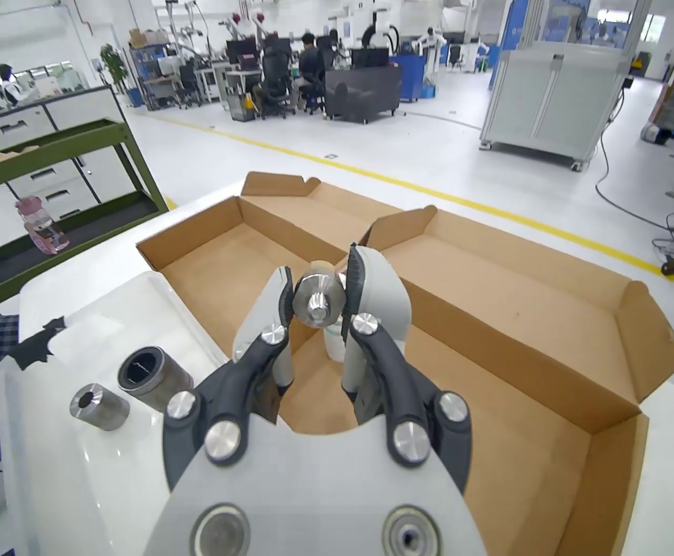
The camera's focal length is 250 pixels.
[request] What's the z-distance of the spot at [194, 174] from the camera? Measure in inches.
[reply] The spot at [194, 174] sits about 92.4 in away.
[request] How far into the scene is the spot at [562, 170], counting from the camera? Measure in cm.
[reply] It's about 184.9 cm away.
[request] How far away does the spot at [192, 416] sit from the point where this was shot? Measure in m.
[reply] 0.066 m, roughly.
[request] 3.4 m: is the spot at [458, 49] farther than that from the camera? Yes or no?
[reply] yes
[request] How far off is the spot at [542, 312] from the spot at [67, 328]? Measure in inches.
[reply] Roughly 22.6 in.
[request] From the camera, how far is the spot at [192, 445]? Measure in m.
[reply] It's about 0.060 m away.
